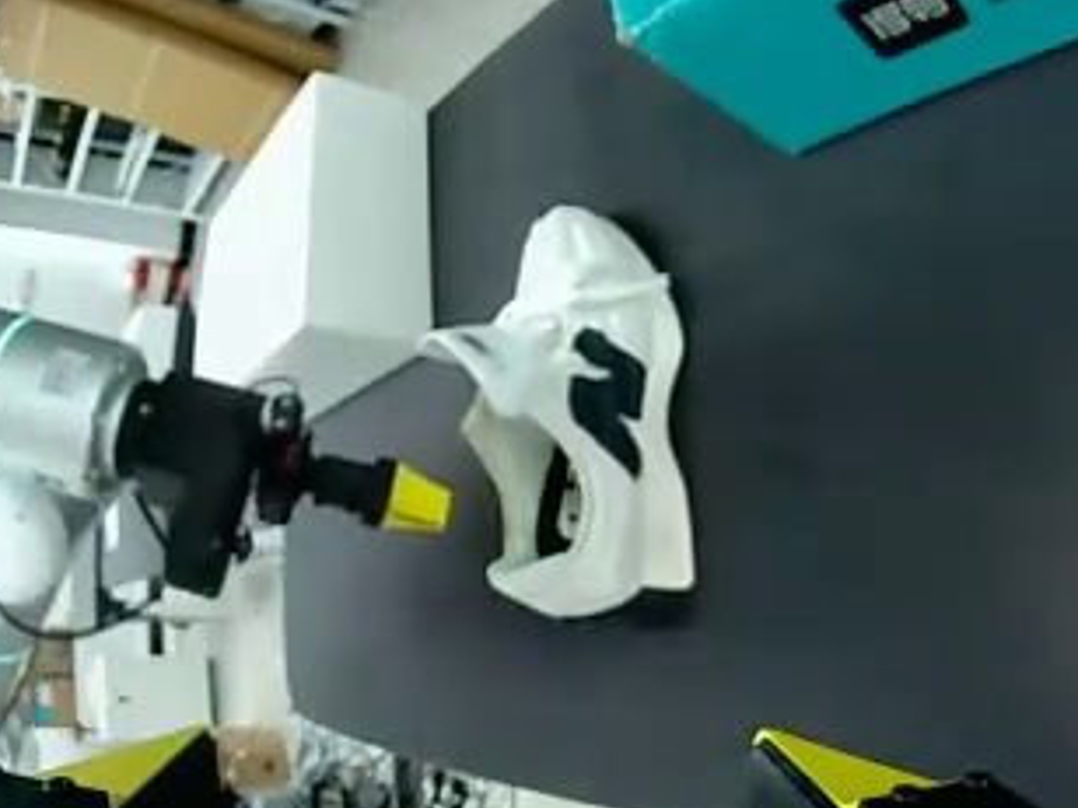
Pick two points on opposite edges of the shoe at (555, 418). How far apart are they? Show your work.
True span ≈ 13.6 cm
Opposite edges: (471, 443), (672, 384)
Apparent span = √((672 - 471)² + (443 - 384)²) = 209 px
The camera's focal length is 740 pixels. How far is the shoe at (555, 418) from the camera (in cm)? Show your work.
Distance = focal length × true span / apparent span = 740 × 13.6 / 209 = 48.2 cm
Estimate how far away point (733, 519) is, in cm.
43.4
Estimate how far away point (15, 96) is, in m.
3.40
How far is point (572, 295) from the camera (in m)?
0.46
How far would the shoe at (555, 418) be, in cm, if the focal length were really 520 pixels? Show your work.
Distance = focal length × true span / apparent span = 520 × 13.6 / 209 = 33.8 cm
